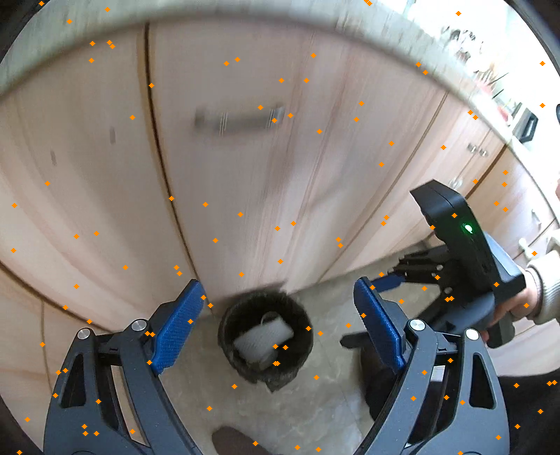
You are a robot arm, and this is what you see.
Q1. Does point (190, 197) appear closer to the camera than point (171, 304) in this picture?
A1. no

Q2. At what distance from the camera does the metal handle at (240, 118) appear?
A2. 0.153 metres

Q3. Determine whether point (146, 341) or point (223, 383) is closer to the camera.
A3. point (146, 341)

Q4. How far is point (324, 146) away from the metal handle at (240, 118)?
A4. 0.097 metres

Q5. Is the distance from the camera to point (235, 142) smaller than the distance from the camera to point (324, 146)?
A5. yes

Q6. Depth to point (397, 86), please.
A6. 0.162 metres

